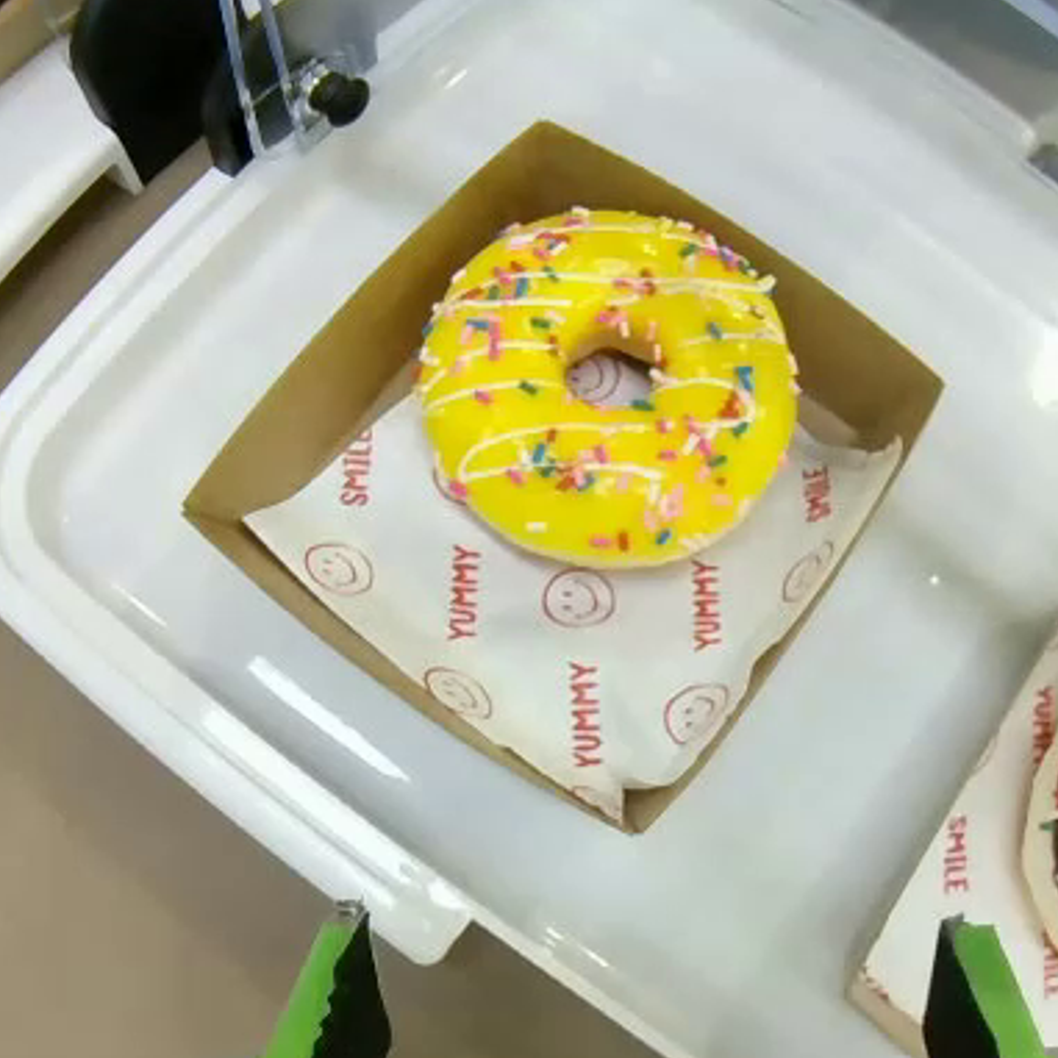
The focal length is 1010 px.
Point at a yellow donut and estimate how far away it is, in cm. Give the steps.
Pixel: (634, 487)
Edge pixels: (422, 363), (793, 416)
Size in the image = sqrt((793 - 422)^2 + (416 - 363)^2) = 375 px
Real size: about 9.0 cm
Distance = focal length * real size / size in the image = 1010 * 9.0 / 375 = 24.2 cm
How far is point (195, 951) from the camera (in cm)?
23.5
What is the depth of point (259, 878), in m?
0.239
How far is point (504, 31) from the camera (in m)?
0.278
